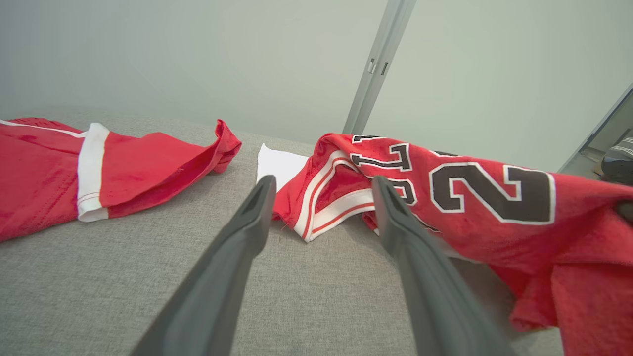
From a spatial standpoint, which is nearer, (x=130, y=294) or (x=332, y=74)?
(x=130, y=294)

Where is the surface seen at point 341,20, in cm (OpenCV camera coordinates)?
(5.5, -32.8, 52.4)

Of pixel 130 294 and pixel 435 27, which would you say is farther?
pixel 435 27

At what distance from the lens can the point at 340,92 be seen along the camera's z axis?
62.3 centimetres

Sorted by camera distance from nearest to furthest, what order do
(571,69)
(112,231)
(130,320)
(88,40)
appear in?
1. (130,320)
2. (112,231)
3. (88,40)
4. (571,69)

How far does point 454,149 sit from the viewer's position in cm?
79.6

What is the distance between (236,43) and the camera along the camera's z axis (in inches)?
20.59

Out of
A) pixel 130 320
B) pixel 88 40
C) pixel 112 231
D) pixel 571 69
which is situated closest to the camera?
pixel 130 320

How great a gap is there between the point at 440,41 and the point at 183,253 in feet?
2.255

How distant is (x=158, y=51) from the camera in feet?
1.682

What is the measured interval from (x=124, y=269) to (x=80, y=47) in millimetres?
590

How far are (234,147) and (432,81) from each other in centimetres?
59.4

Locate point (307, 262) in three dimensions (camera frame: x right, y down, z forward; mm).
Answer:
(-7, 81, 212)

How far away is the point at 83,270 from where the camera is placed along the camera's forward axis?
0.520 ft

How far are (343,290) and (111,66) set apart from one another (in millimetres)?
661

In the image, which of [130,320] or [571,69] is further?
[571,69]

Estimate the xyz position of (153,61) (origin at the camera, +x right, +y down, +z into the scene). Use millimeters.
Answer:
(-361, -241, 522)

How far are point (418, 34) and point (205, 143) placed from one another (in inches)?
21.33

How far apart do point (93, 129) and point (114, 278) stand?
16.2cm

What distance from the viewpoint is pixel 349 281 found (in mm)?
207

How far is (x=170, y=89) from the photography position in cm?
56.1

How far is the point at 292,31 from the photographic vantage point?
0.525 metres

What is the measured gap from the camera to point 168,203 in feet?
0.728
